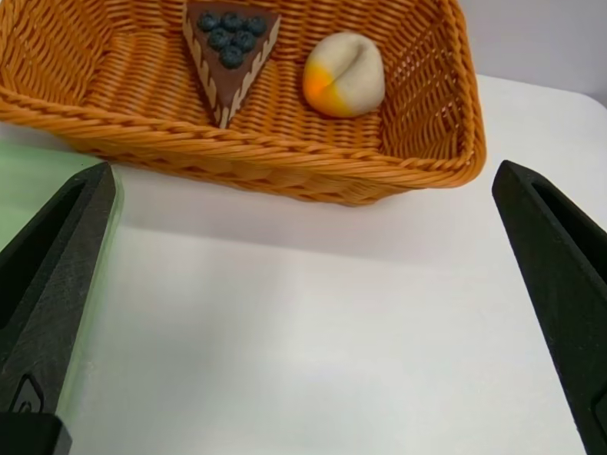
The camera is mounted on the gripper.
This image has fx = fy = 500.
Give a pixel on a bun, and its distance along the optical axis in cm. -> [345, 75], 36.5 centimeters
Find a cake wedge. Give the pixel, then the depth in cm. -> [227, 54], 33.7 centimeters
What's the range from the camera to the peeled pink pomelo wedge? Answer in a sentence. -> I can't answer that: there isn't a peeled pink pomelo wedge in the photo.
